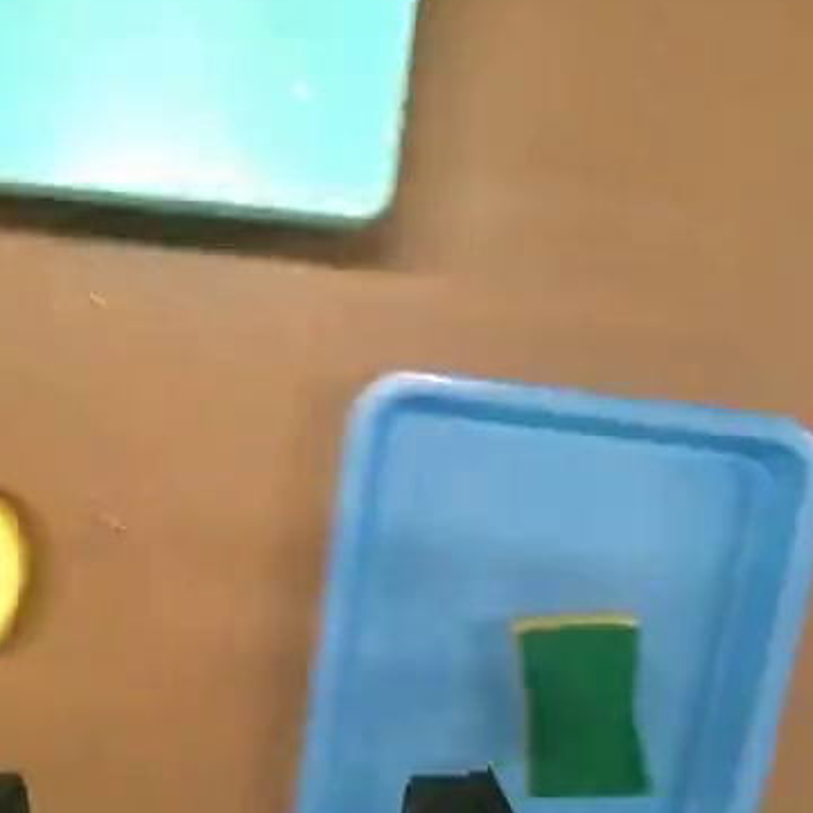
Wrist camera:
the sponge at pixel (579, 660) longest dimension (inches) = 4.2
the sponge at pixel (579, 660) breadth (inches) = 2.4
